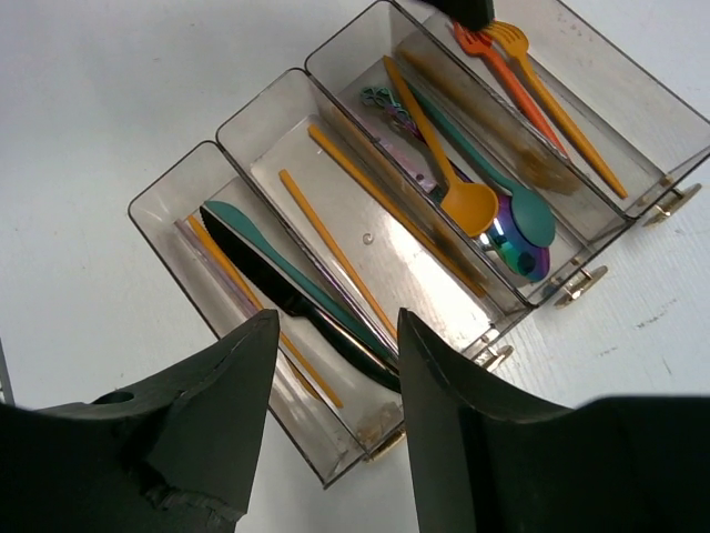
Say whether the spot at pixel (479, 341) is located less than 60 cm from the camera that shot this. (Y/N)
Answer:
Y.
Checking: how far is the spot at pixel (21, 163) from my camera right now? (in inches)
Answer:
~15.1 in.
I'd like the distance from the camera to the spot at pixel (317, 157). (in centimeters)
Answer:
~34.9 cm.
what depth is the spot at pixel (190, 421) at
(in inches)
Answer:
~2.8 in.
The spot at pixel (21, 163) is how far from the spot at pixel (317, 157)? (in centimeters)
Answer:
~27.0 cm.
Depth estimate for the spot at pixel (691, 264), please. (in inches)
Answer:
~12.0 in.
